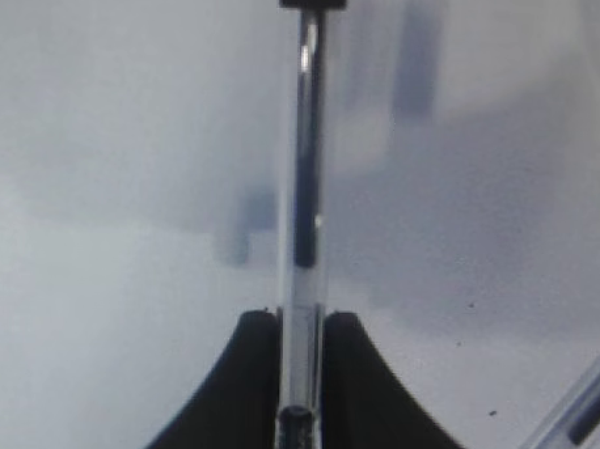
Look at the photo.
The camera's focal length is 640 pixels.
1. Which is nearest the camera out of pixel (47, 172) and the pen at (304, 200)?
The pen at (304, 200).
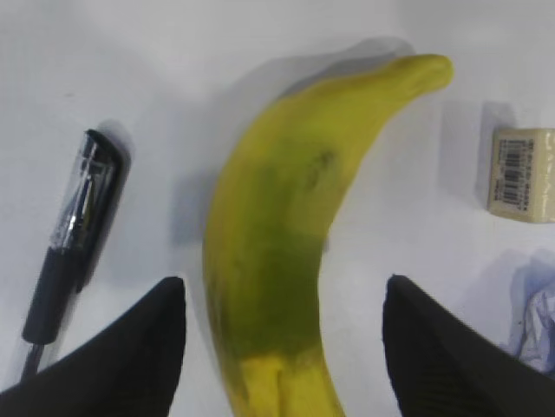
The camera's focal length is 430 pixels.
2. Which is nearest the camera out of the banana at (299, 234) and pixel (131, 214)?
The banana at (299, 234).
